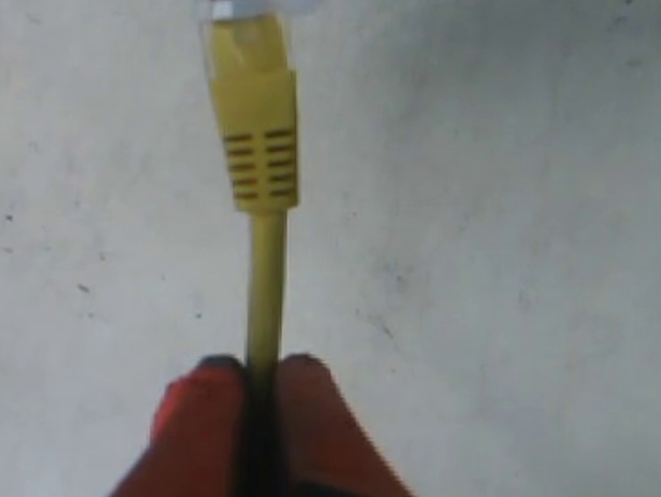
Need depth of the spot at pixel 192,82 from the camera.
193 millimetres
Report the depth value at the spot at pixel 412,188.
192 millimetres
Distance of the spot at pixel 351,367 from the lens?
195 millimetres
